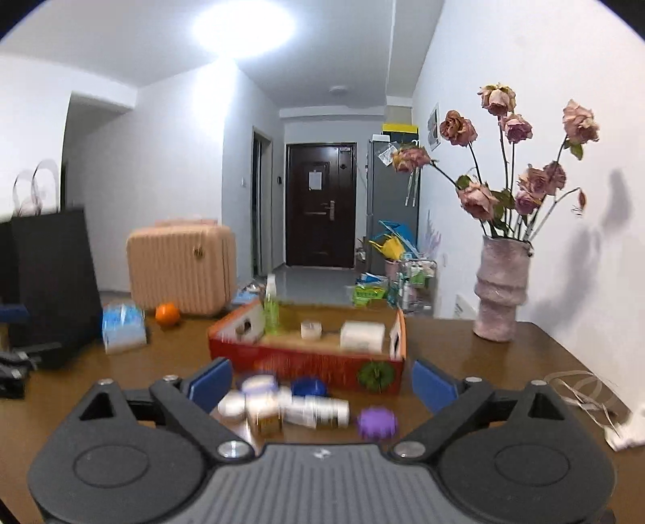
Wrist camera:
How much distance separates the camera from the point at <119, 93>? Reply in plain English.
Estimated at 229 cm.
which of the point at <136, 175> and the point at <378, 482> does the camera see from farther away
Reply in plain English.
The point at <136, 175> is farther.
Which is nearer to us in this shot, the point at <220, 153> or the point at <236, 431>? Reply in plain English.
The point at <236, 431> sits closer.
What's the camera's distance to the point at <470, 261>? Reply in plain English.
The camera is 141 cm from the point at <470, 261>.
